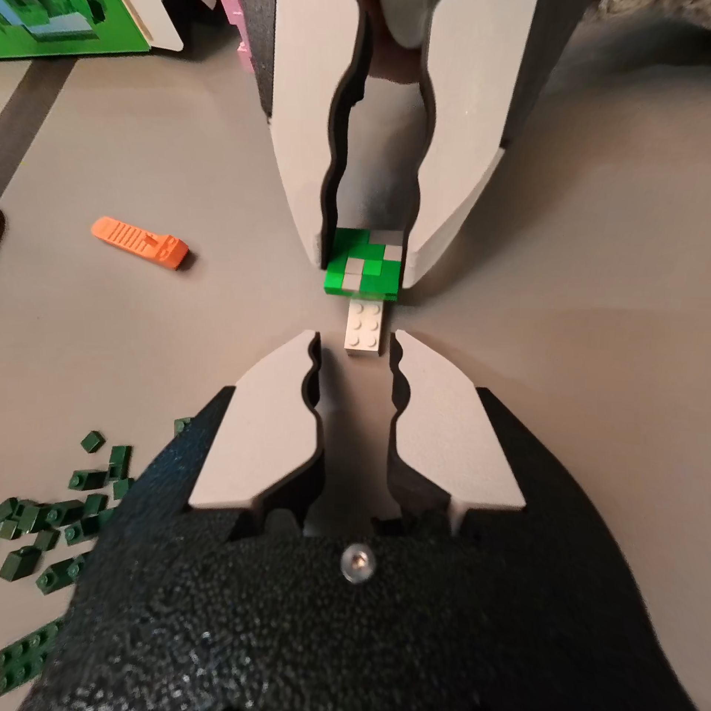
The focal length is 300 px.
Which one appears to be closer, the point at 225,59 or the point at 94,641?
the point at 94,641

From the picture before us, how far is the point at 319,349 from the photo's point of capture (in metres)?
0.125

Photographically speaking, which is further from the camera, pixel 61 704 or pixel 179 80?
pixel 179 80

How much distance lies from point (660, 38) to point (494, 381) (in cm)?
23.9

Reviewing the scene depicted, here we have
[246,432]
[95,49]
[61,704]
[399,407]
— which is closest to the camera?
[61,704]

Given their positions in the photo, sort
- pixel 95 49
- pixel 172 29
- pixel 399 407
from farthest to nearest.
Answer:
pixel 95 49, pixel 172 29, pixel 399 407

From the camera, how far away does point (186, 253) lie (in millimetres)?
173

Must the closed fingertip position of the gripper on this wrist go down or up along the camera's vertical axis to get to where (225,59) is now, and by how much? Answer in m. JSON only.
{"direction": "up", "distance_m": 0.216}

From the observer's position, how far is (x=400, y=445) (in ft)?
0.245

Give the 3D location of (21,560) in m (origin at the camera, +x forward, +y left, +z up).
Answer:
(0.131, 0.146, -0.090)

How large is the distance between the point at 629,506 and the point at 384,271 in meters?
0.134

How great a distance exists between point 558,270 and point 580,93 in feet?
0.394

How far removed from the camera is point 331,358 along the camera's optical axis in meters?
0.149

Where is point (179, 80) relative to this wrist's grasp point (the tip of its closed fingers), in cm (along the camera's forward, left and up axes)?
(8.4, 13.4, 20.1)

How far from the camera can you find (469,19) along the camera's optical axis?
0.267ft

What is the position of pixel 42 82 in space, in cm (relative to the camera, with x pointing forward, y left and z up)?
(25.0, 26.3, 22.9)

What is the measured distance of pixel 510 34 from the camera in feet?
0.266

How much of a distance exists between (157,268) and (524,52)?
0.637 feet

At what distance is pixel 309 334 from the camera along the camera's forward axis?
121 millimetres

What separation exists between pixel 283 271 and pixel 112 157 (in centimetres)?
16.9

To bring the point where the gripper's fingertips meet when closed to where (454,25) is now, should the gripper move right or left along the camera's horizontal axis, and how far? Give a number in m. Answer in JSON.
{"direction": "right", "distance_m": 0.027}

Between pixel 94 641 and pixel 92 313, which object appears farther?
pixel 92 313

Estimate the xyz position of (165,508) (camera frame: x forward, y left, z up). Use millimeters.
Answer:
(61, 39, -31)

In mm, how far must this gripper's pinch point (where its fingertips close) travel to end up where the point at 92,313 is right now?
159

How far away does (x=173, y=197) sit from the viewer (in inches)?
7.63

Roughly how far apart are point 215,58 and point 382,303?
9.88 inches

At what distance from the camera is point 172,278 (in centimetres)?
17.5
